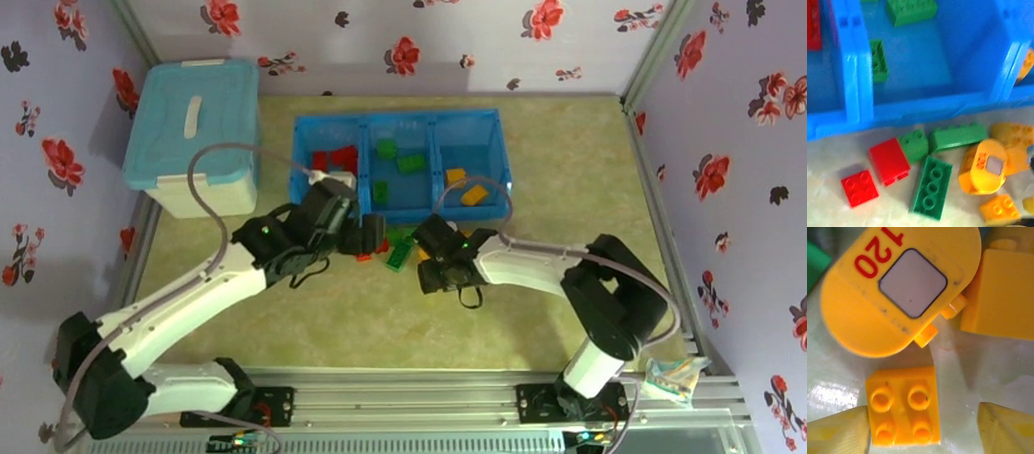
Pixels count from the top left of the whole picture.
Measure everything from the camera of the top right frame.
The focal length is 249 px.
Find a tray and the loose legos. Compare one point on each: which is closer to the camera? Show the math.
Tray: pixel (855, 76), depth ≈ 20.2 cm
Loose legos: pixel (931, 187), depth ≈ 27.2 cm
Compare the depths: 20.2 < 27.2
Closer: tray
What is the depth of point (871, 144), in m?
0.29
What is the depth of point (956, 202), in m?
0.29
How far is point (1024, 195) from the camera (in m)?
0.31
